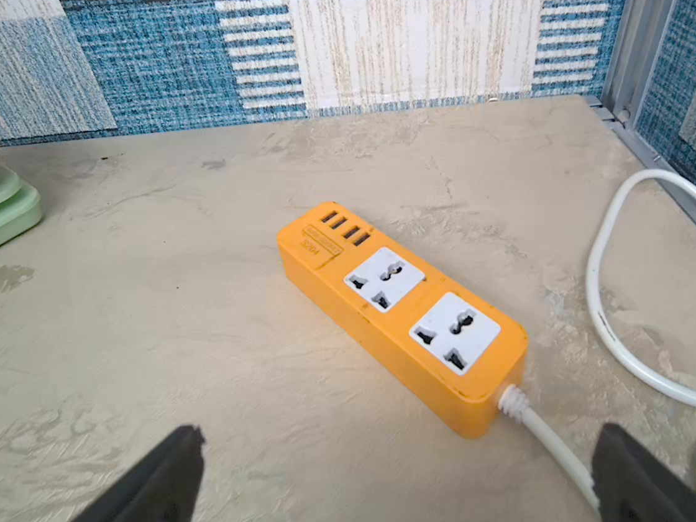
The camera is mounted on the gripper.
Operator: In this picture, the orange plastic power strip at (427, 327) is left of the gripper or right? Use a full sentence.
Robot: Horizontally, the orange plastic power strip at (427, 327) is offset from the gripper to the right.
Operator: How far ahead of your fingertips is the orange plastic power strip at (427, 327), counting only the way the gripper faces? Use a full sentence.
Robot: Ignoring sideways offset, the orange plastic power strip at (427, 327) is ahead of the fingertips along the gripper's pointing direction by 10.4 cm.
